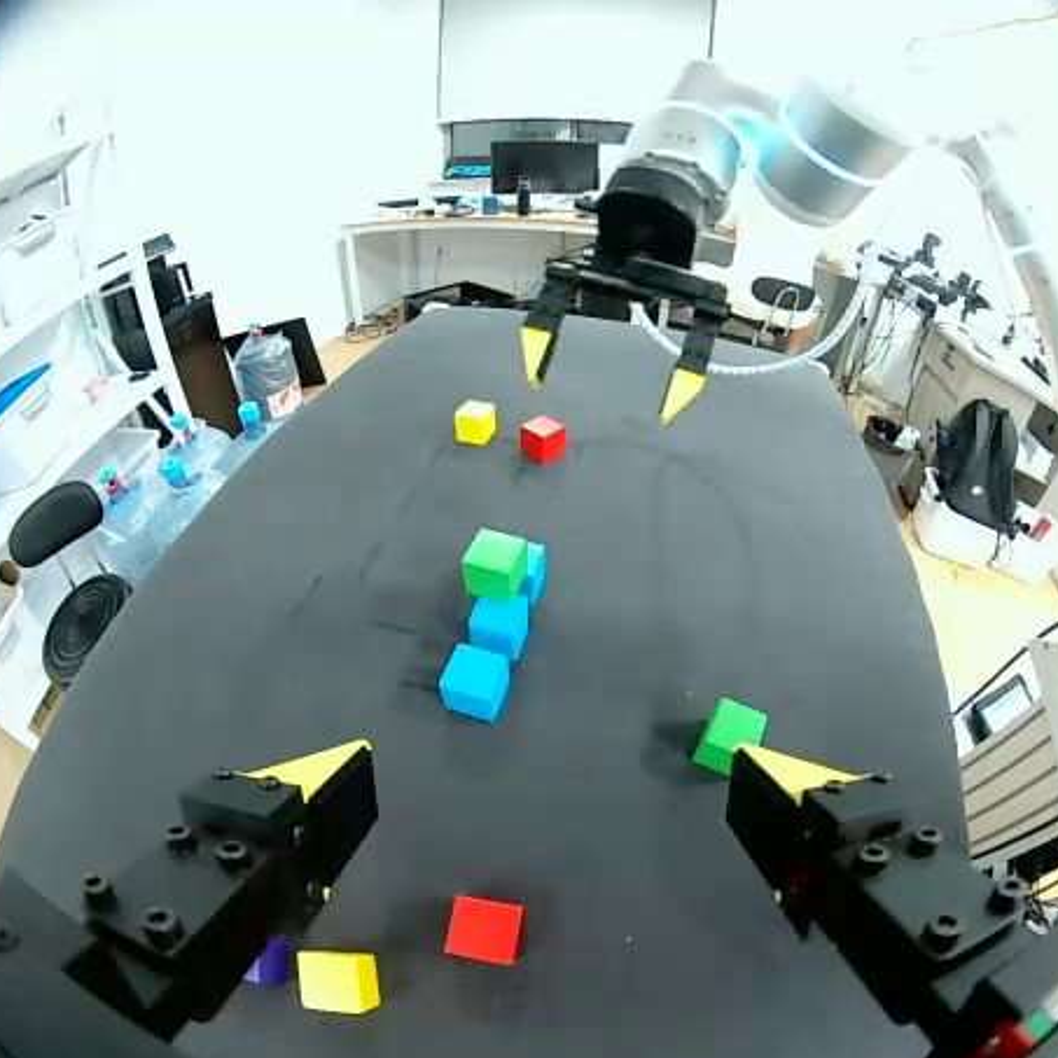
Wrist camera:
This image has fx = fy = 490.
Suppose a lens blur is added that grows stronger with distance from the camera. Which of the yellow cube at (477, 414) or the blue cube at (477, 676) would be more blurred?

the yellow cube

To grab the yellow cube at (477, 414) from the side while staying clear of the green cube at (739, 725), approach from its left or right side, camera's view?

left

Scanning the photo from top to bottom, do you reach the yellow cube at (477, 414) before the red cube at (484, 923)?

yes

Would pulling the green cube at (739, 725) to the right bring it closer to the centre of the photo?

no

